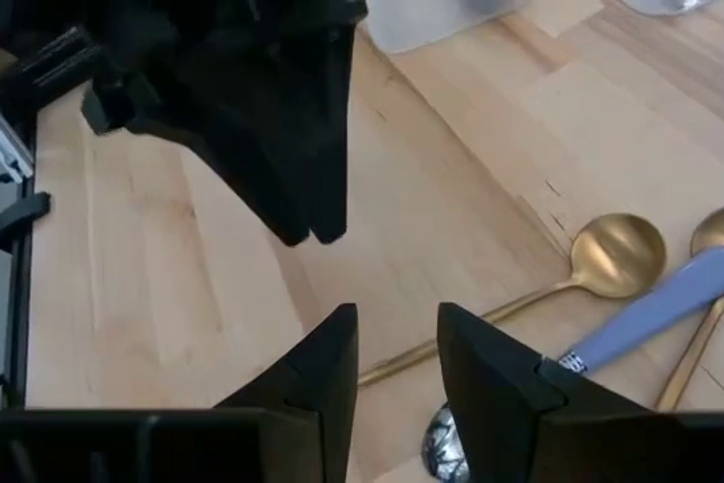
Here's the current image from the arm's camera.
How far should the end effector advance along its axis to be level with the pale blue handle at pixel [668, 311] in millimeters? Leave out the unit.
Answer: 70
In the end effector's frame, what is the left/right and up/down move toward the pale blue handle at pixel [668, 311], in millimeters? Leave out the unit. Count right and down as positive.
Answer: [124, 38]
